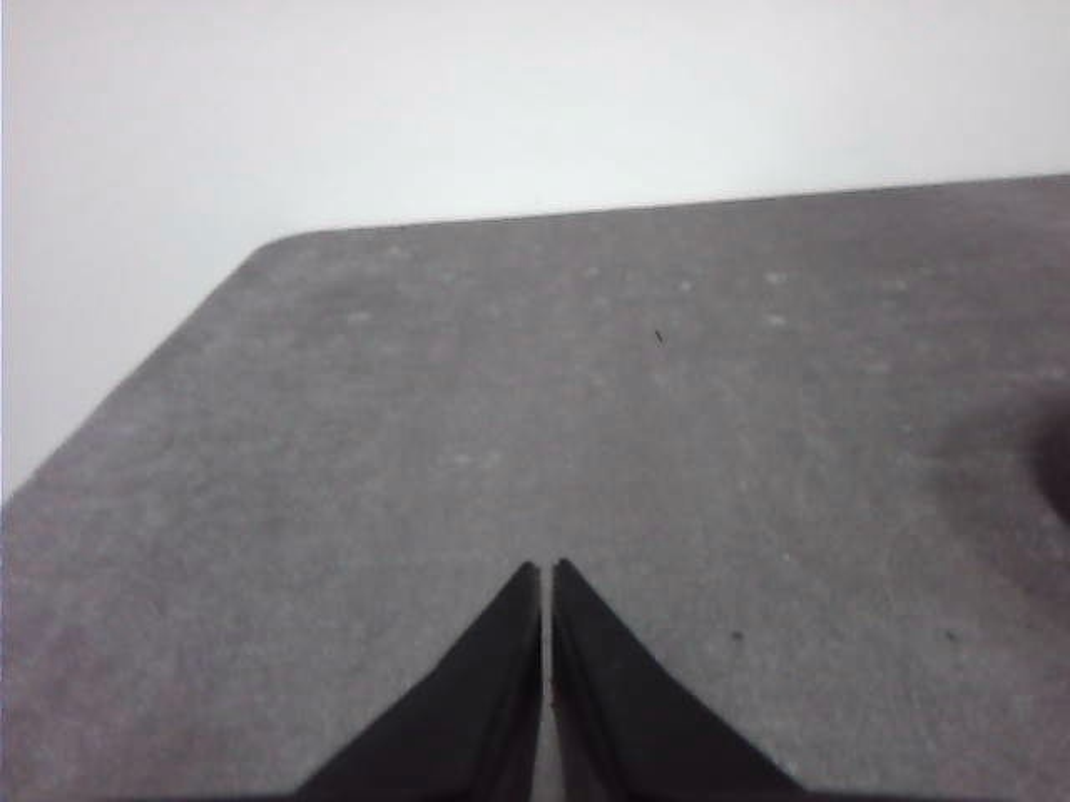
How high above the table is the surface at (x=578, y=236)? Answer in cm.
0.0 cm
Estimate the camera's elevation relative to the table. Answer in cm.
21.6 cm
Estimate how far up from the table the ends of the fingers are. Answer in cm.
12.7 cm
